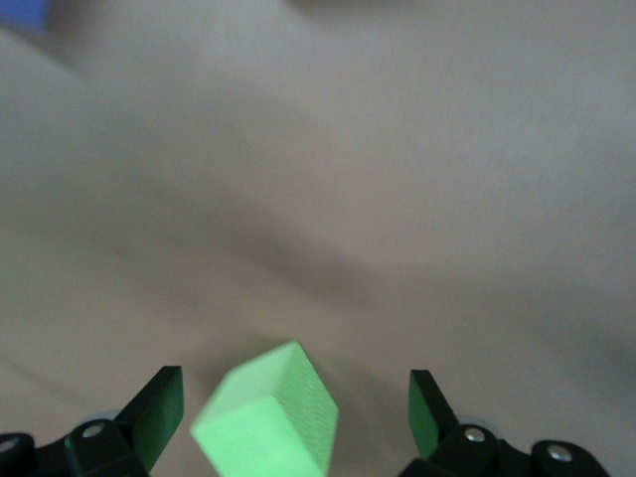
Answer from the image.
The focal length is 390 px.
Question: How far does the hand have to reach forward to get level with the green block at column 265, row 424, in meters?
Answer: 0.039 m

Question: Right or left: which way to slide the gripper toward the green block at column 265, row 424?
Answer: left

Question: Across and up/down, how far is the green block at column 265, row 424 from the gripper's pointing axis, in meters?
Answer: 0.020 m to the left / 0.039 m down

